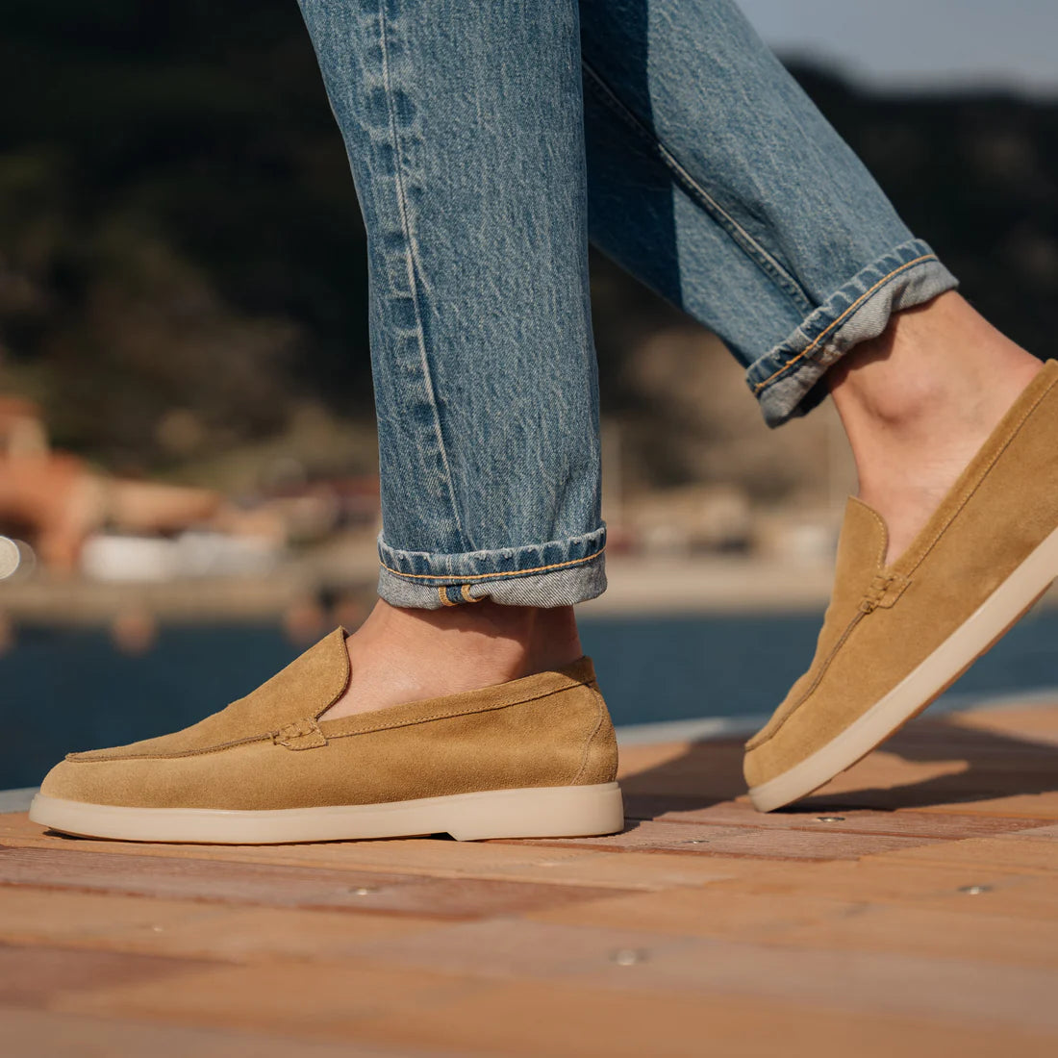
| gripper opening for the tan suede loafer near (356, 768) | 11 cm |
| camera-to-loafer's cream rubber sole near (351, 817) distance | 113 cm |
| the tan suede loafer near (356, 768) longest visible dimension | 29 cm |
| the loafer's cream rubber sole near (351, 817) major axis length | 30 cm |
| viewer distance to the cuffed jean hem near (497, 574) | 108 cm |
